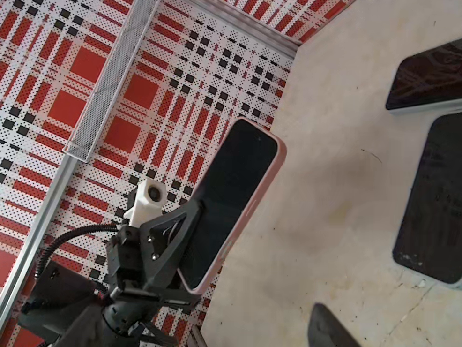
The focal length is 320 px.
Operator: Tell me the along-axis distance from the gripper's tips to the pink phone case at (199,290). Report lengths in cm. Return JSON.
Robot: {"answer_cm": 13.8}
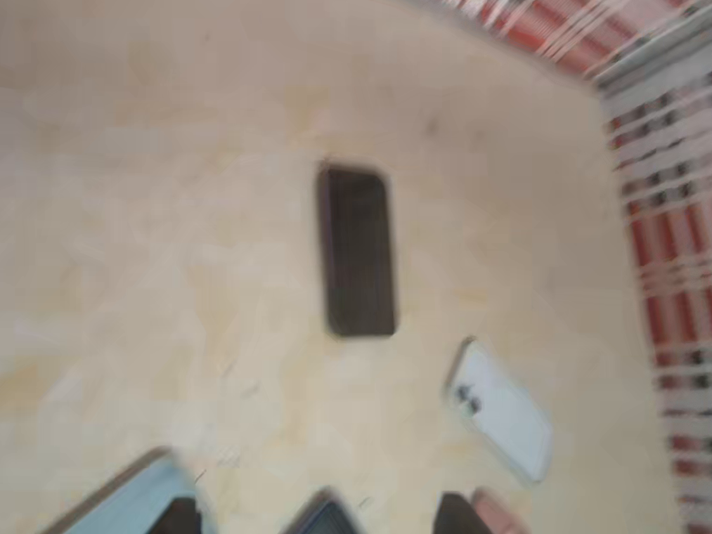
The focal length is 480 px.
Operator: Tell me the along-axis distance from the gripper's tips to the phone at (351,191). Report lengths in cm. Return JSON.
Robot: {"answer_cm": 35.9}
